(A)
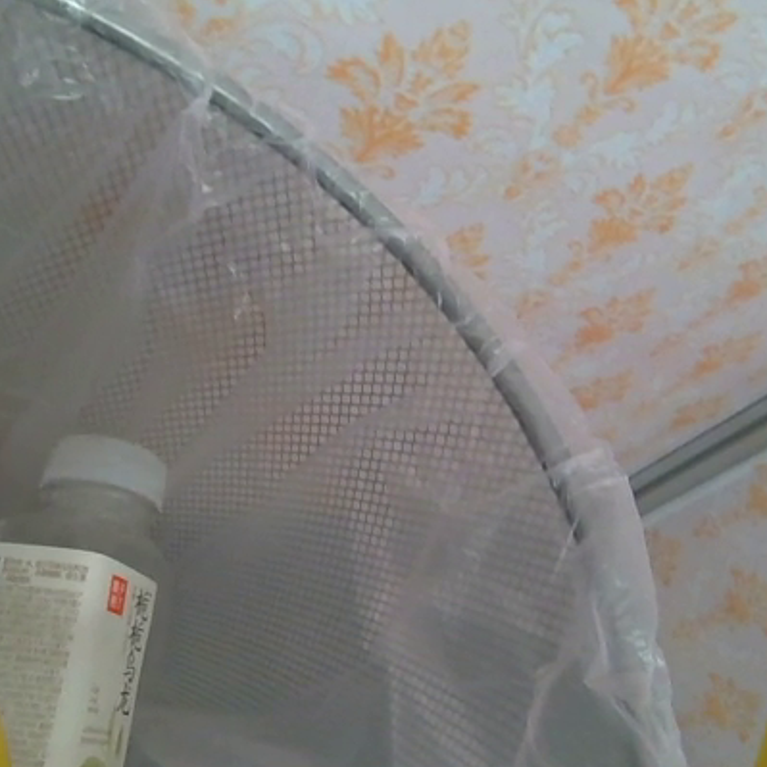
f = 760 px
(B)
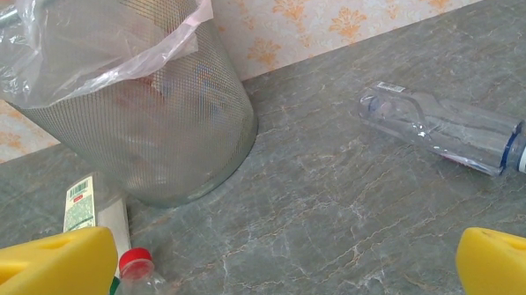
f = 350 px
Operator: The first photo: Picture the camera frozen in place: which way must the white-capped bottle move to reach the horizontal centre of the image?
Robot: right
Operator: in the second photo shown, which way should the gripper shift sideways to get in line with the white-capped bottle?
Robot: right
